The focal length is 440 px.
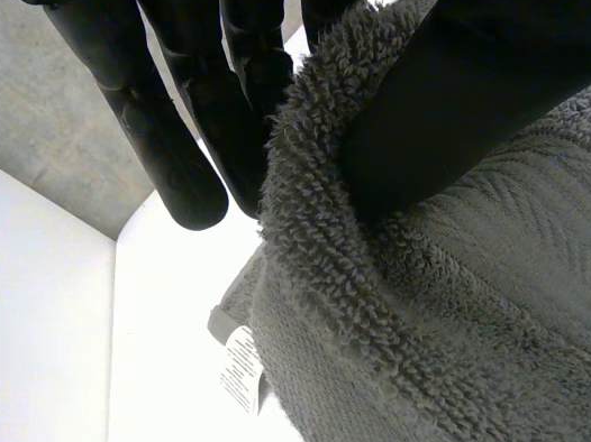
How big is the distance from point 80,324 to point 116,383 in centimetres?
9.0

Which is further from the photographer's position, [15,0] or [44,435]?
[15,0]

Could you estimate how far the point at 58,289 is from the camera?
0.489m

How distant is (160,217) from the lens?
612 mm

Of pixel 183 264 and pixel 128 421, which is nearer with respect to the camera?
pixel 128 421

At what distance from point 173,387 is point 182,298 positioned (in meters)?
0.093

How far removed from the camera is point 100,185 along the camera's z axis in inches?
27.39

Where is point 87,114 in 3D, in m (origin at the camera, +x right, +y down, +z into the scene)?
(-0.303, -0.155, 0.656)

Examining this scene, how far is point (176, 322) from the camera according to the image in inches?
15.06

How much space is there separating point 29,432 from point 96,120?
1.530 ft

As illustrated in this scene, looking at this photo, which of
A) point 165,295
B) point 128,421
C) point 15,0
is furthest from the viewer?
point 15,0

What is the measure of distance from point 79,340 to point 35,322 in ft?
0.140

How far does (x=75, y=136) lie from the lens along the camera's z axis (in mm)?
661

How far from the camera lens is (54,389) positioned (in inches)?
14.43

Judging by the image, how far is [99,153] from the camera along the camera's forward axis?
679 mm

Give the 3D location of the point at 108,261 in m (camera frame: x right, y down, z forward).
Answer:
(-0.261, 0.057, 0.629)

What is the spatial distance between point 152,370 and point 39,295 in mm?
176

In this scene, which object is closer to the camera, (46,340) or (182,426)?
(182,426)

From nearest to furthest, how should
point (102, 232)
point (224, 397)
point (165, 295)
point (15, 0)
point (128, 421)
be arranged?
1. point (224, 397)
2. point (128, 421)
3. point (165, 295)
4. point (15, 0)
5. point (102, 232)

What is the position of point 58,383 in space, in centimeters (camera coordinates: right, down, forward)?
(-19.7, 13.6, 37.5)

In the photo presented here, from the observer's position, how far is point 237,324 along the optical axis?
0.304 m

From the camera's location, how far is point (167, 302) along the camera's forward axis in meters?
0.422

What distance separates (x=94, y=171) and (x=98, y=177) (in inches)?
0.44
